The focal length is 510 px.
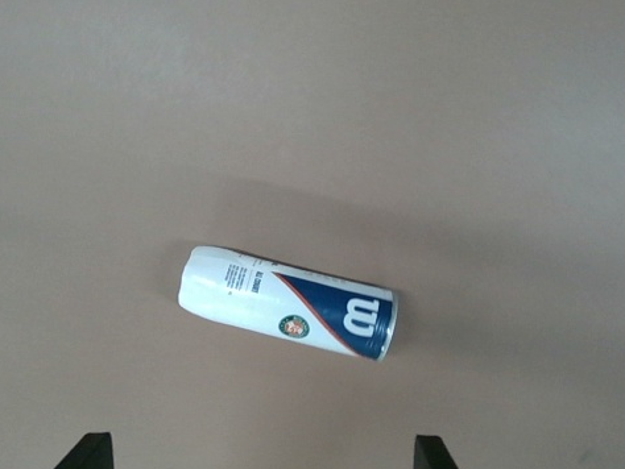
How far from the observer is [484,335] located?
570mm

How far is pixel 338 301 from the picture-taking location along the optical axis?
1.622 ft

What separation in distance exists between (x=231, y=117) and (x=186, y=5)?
0.370 feet

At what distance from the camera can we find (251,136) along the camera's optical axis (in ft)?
1.74

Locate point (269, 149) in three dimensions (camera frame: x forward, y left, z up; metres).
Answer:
(0.533, 0.045, 0.087)

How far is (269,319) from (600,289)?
1.187 ft

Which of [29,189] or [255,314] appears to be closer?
[255,314]

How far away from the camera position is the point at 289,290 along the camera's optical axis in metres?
0.49

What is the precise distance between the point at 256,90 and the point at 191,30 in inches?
3.30

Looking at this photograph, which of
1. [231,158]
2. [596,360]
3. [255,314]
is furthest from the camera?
[596,360]

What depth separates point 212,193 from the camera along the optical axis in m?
0.54

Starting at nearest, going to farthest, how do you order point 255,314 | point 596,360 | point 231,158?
point 255,314 → point 231,158 → point 596,360

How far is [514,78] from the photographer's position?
519 mm

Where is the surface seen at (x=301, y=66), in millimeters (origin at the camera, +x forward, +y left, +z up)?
(518, 12, 165)

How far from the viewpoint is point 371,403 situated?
23.10 inches

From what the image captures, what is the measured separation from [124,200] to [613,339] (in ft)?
1.83

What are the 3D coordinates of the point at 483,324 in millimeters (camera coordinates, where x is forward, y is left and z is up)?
(568, -189, -101)

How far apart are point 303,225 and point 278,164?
0.07 metres

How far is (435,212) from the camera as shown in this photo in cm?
54.5

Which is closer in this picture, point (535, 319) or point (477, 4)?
point (477, 4)

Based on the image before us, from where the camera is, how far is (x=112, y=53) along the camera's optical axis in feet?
1.69

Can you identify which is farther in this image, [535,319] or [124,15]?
[535,319]

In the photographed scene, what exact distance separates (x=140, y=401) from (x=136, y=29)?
40.8 centimetres
